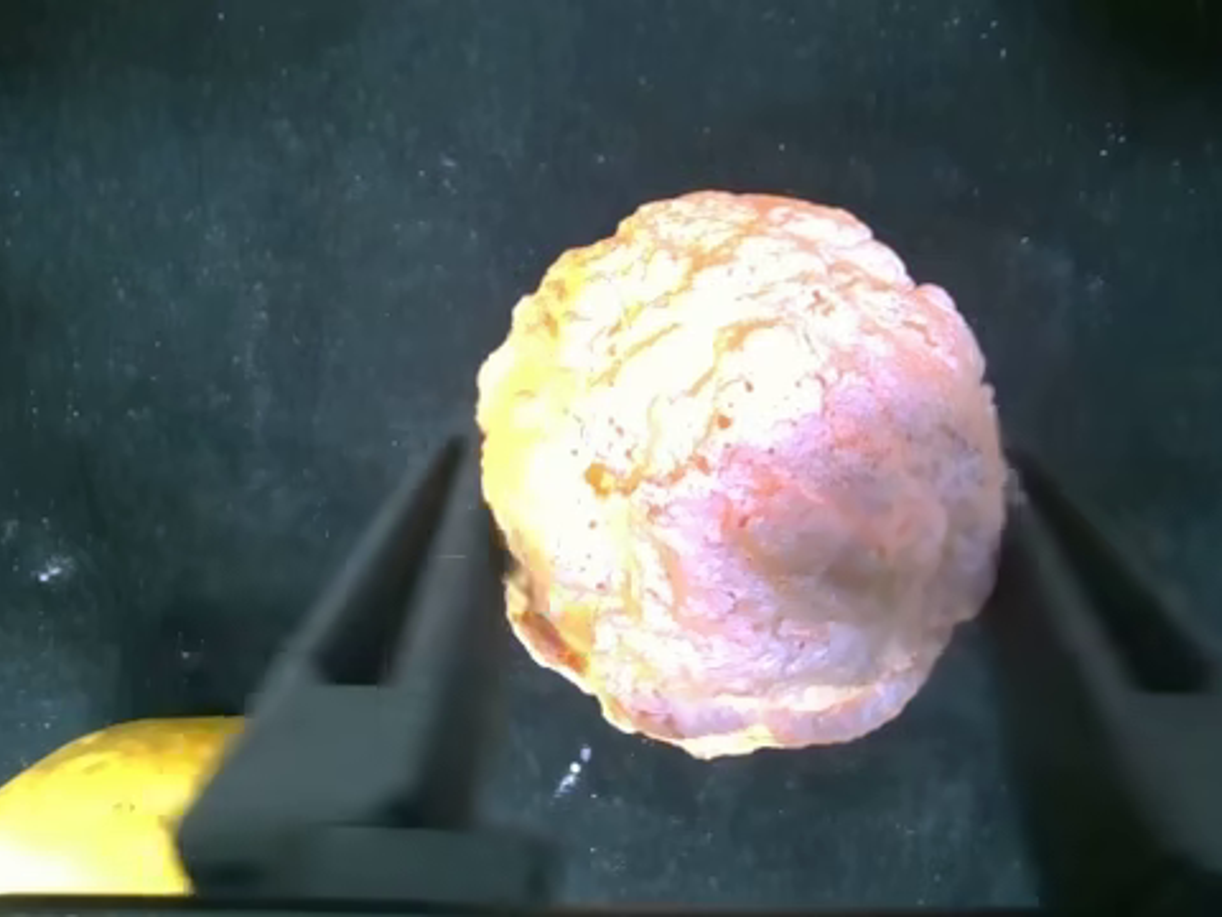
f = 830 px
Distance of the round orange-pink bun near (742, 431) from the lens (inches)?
approximately 3.4 inches
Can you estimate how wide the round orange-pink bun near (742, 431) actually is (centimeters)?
approximately 6.1 centimeters
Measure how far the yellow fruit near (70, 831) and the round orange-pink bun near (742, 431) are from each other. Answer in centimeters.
approximately 11.2 centimeters
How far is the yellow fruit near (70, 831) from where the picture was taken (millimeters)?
approximately 116 millimeters
